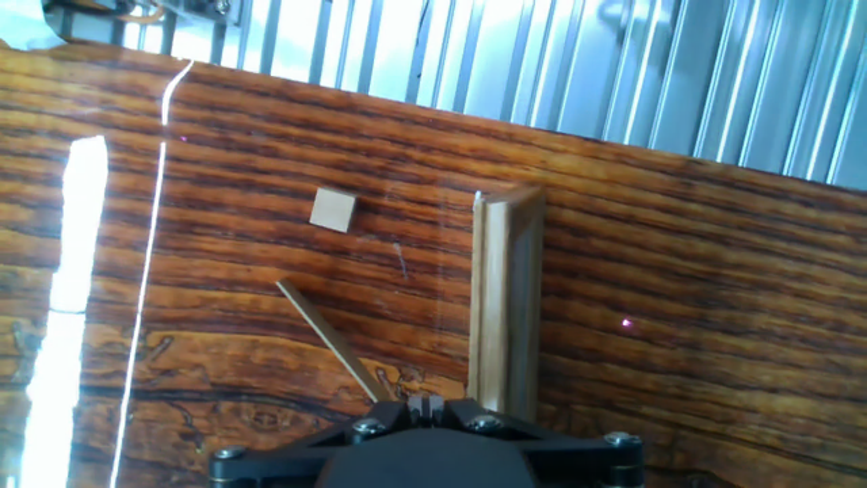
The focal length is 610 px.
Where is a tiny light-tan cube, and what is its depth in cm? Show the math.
Location: (335, 202)
Opposite edges: (313, 204), (351, 214)
Apparent size = √((351 − 313)² + (214 − 204)²) = 39 px
Physical size ≈ 3.1 cm
Distance from the camera = focal length × physical size ÷ apparent size = 610 × 3.1 ÷ 39 = 48.5 cm
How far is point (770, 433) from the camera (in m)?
0.542
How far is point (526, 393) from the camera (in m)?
0.504
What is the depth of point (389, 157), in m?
0.510
